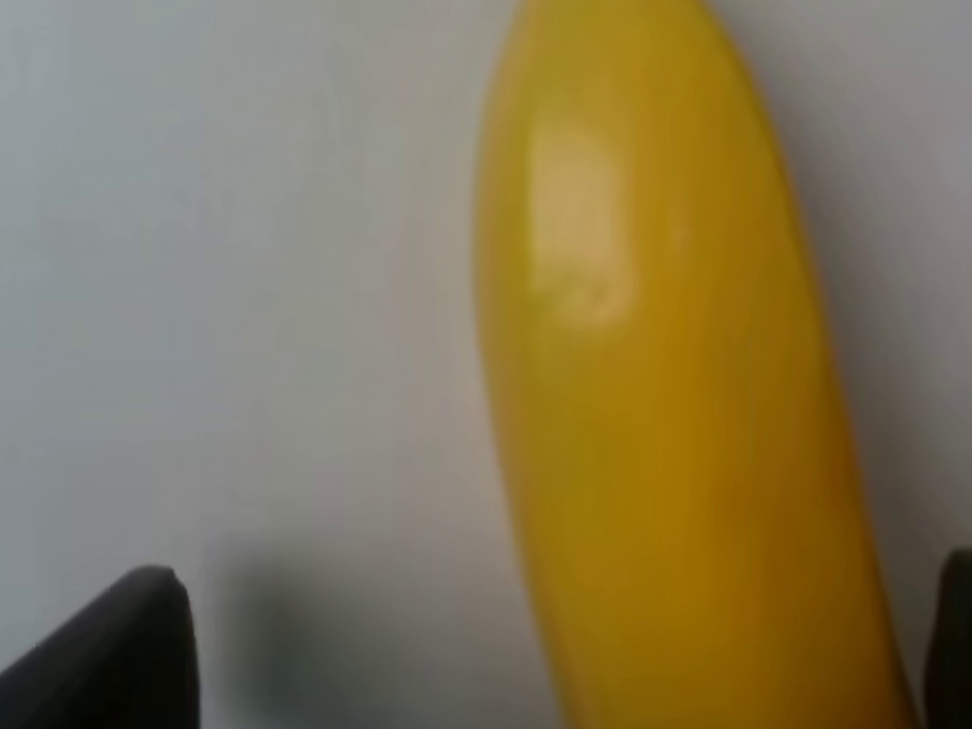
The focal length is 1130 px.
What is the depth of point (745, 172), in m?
0.104
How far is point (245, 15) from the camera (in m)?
0.125
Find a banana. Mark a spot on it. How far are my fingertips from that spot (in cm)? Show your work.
Where the fingertips would meet: at (556, 599), depth ≈ 12.4 cm
Banana: at (672, 426), depth ≈ 10.2 cm
Ahead = object depth − fingertip depth = 10.2 − 12.4 = -2.2 cm
Right of the fingertips ≈ 1.0 cm
Down from the fingertips ≈ -2.1 cm
Distance = √(ahead² + right² + down²) = √((-2.2)² + 1.0² + (-2.1)²) = 3.2 cm
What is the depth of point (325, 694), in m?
0.139
